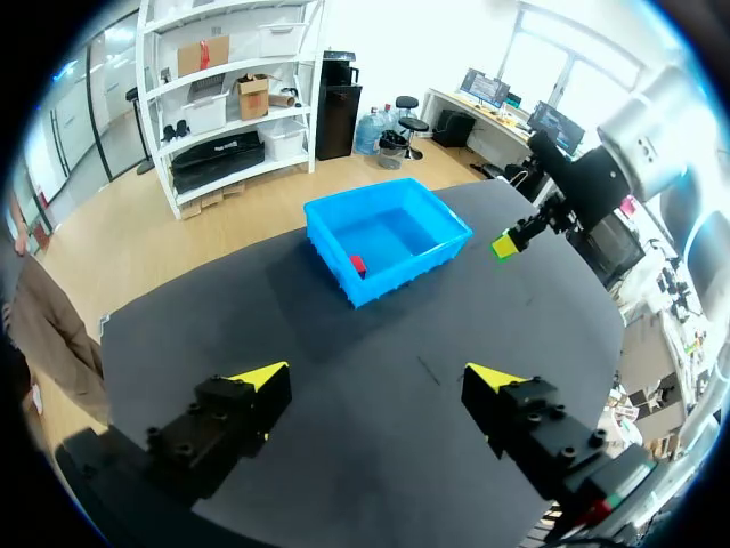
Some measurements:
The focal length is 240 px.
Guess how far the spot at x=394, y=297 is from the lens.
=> 14.1 in.
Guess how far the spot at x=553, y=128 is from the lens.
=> 63.2 in.
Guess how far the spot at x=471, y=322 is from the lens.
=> 14.0 in.
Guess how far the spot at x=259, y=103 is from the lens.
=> 40.0 in.
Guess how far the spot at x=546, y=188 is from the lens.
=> 70.6 in.
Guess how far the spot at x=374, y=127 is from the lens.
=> 72.1 in.
